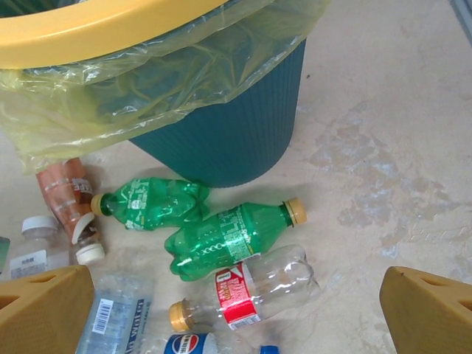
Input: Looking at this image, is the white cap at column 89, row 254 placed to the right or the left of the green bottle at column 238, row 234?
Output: Left
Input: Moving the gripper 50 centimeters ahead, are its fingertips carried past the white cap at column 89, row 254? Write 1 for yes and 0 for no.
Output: 1
